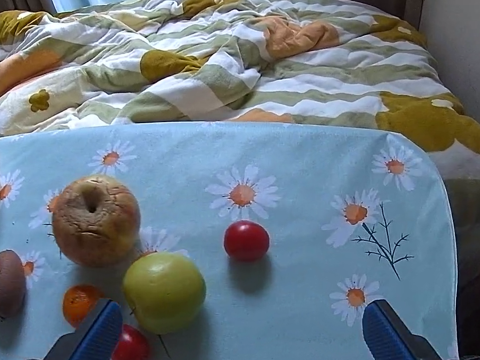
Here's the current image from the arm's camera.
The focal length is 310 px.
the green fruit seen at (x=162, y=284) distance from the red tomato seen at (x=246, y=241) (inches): 2.7
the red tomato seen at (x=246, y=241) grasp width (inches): 1.3
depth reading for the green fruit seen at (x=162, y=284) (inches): 7.0
